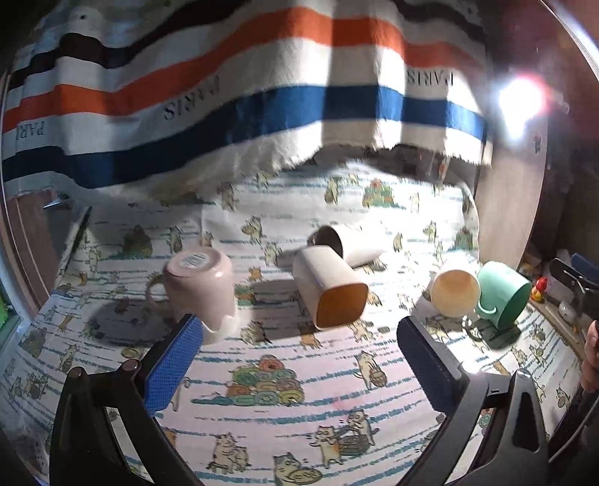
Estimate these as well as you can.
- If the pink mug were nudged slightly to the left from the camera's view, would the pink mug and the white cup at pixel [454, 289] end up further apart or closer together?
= further apart
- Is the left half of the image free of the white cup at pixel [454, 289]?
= yes
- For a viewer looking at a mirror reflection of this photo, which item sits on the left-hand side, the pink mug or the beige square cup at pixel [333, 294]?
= the beige square cup
